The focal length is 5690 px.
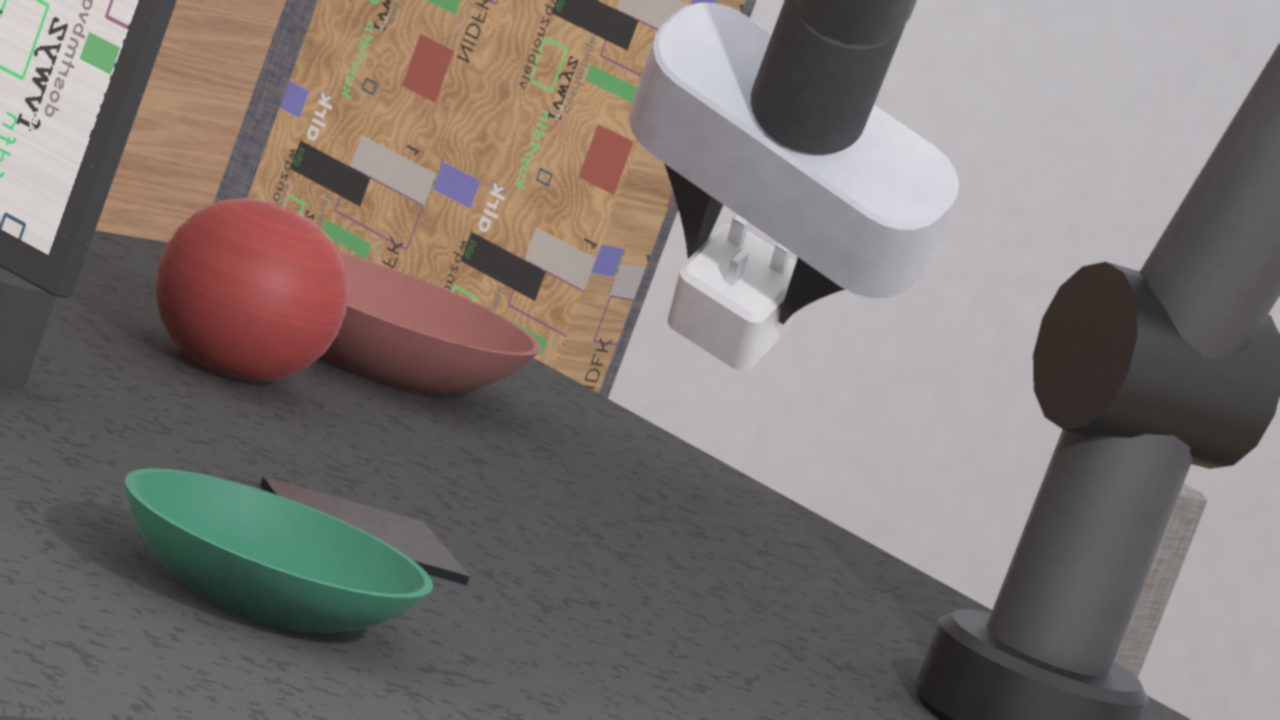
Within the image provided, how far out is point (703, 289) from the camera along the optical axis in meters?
2.40

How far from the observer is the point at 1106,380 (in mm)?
2113

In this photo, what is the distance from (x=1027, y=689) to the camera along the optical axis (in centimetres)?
212.7

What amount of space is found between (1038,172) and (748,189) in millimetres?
3795

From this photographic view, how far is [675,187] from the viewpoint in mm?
2381

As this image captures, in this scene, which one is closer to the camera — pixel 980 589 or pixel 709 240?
pixel 709 240

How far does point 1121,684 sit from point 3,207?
1.631ft

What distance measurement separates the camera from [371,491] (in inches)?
85.69

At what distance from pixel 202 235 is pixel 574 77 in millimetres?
1562

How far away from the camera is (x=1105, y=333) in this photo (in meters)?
2.12

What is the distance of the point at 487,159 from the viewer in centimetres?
385.5

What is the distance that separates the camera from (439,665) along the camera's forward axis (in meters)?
1.95

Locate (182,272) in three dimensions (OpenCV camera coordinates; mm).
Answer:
(-182, -35, 2260)

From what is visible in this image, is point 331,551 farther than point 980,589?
No

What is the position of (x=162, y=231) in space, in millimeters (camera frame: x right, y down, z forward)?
(-228, -61, 2717)

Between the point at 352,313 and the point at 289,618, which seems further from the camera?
the point at 352,313

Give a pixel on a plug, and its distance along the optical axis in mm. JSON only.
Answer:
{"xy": [733, 296], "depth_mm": 2394}

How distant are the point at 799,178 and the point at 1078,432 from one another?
8.92 inches
